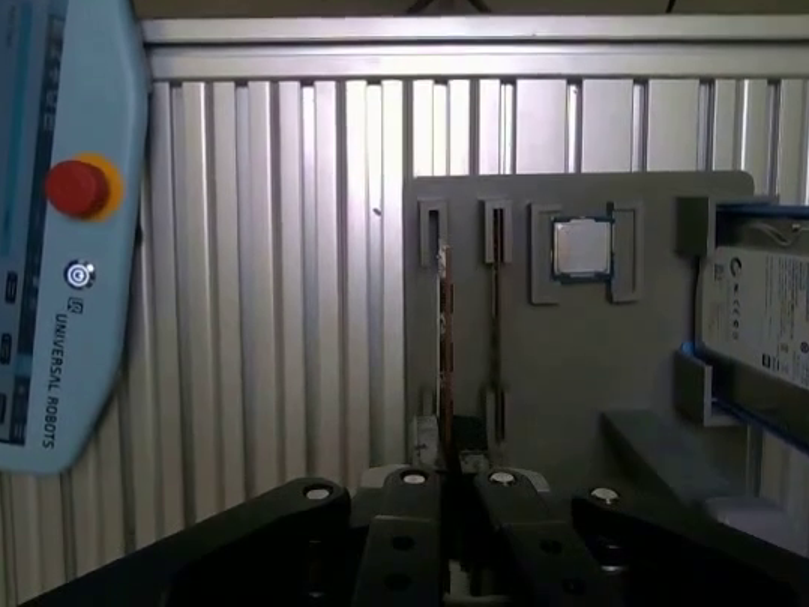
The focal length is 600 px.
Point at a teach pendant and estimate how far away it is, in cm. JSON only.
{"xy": [3, 203], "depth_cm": 33.1}
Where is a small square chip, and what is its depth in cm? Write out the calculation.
Pixel: (580, 247)
Edge pixels: (582, 218), (582, 278)
Span in pixels = 278 - 218 = 60 px
Real span ≈ 3.5 cm
Distance = focal length · real span / span in pixels = 600 · 3.5 / 60 = 35.0 cm
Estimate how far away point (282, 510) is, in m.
0.098
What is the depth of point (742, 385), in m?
0.304
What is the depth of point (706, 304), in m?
0.334
